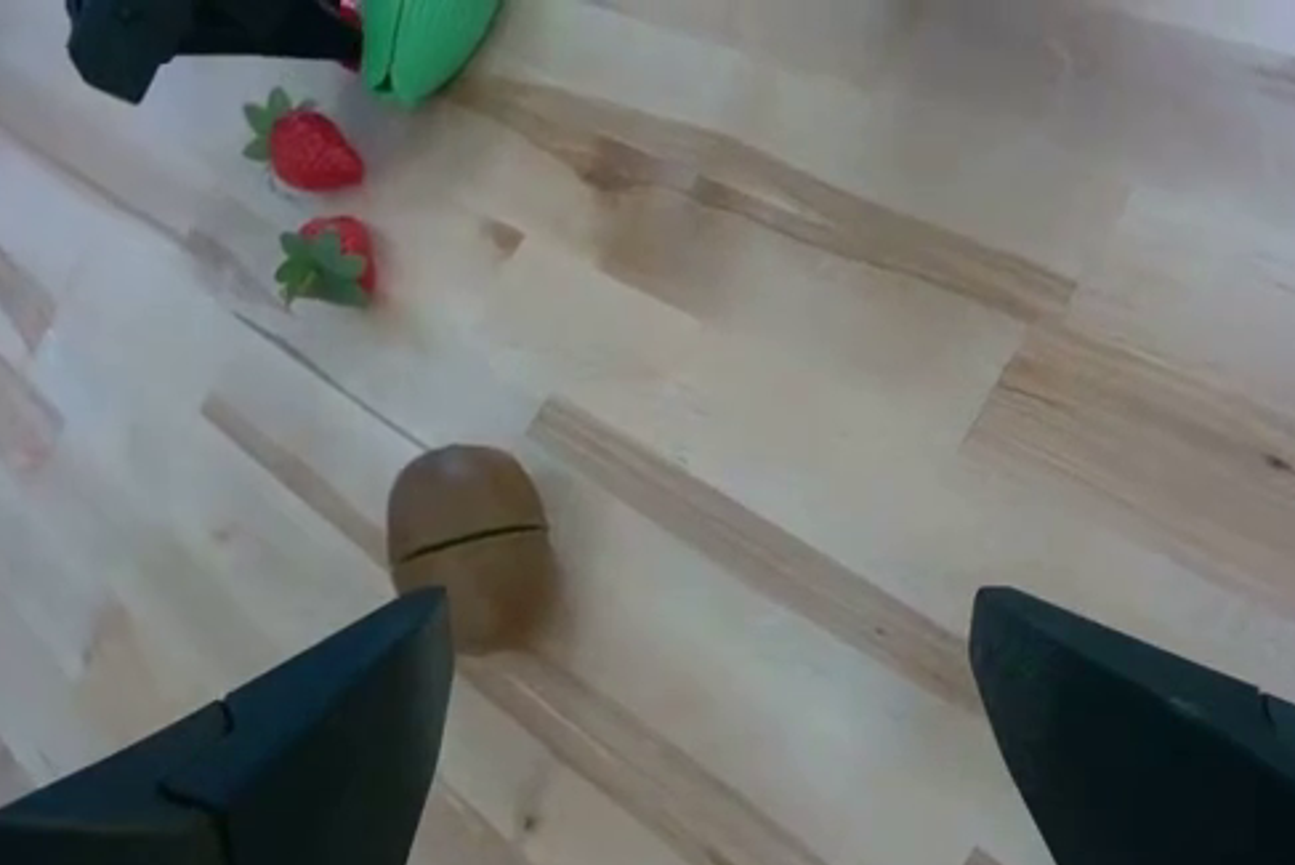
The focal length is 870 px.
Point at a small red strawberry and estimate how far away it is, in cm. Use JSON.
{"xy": [325, 270], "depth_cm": 32.0}
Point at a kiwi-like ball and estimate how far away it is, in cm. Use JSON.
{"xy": [466, 517], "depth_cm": 25.4}
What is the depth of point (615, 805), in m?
0.263
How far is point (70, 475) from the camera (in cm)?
40.2
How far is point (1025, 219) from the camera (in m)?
0.244
